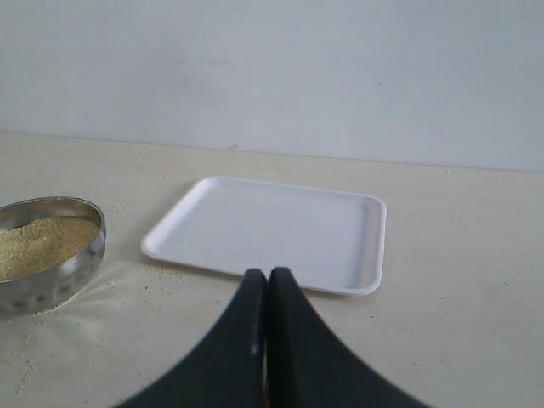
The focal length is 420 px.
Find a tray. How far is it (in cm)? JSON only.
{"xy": [231, 225], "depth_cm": 52.2}
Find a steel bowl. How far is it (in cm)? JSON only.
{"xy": [42, 291], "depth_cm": 35.6}
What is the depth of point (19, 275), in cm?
38.8
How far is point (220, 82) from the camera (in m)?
0.675
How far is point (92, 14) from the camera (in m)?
0.664
